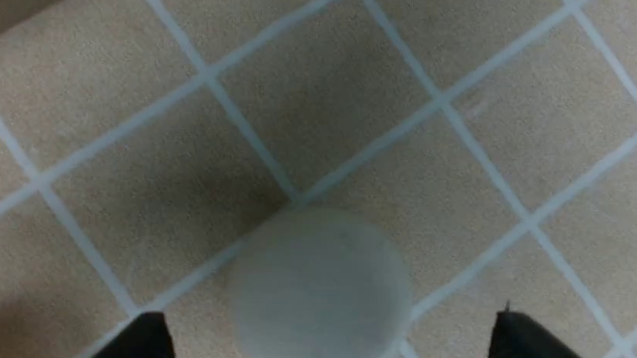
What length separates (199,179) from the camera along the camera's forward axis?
171 millimetres

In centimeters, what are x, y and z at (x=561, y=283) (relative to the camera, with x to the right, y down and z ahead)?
(6.3, 2.7, 18.1)

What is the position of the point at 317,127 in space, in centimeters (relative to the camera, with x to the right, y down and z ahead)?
(0.0, -1.3, 17.8)

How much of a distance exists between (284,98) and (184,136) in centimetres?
2.7

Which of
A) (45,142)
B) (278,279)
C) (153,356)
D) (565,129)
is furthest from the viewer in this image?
(565,129)

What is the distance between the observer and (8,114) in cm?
16.7

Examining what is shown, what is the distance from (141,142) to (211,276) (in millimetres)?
37

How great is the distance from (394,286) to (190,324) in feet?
0.173

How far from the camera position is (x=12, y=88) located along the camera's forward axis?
0.551 feet

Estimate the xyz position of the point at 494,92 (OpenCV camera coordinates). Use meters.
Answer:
(0.047, -0.023, 0.187)

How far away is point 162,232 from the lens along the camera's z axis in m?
0.168

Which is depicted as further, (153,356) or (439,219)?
(439,219)

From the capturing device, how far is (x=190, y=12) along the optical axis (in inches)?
6.99

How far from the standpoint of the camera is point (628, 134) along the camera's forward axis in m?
0.191

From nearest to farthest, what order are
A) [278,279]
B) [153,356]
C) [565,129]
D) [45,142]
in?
[153,356], [278,279], [45,142], [565,129]

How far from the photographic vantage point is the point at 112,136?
170 mm

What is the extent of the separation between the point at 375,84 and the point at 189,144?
0.051 metres

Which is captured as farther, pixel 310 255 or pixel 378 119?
pixel 378 119

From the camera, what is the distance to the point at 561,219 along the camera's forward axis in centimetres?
18.4

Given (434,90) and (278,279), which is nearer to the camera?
(278,279)

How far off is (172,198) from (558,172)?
101 millimetres

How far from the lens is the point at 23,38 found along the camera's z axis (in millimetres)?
170

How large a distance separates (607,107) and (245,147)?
0.099 m
